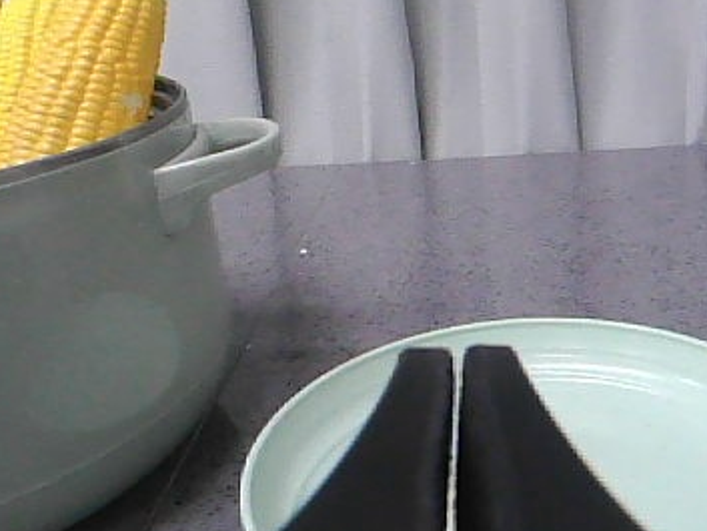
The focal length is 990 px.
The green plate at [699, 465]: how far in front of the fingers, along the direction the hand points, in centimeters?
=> Approx. 18.3 cm.
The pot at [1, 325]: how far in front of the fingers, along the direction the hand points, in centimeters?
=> Approx. 16.0 cm.
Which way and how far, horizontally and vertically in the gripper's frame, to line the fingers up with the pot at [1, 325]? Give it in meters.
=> To center the pot at [1, 325] on the tool axis, the gripper moves 0.133 m to the left and 0.076 m down.
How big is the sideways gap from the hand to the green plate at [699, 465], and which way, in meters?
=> That's 0.085 m to the right.
